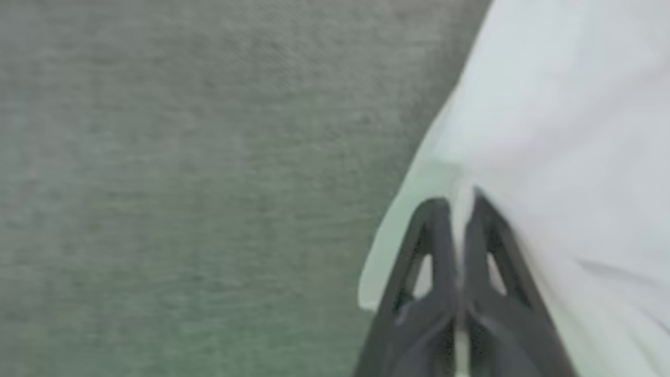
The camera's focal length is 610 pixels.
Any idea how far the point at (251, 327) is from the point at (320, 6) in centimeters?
about 6.8 cm
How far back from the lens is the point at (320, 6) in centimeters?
about 12.8 cm
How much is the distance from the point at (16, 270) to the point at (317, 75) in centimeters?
about 7.0 cm
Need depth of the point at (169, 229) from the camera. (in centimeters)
about 13.3 cm
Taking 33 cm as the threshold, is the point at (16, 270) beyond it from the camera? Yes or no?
no
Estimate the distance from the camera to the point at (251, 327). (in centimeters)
about 13.5 cm
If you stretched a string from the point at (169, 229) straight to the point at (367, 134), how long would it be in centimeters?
about 4.4 cm
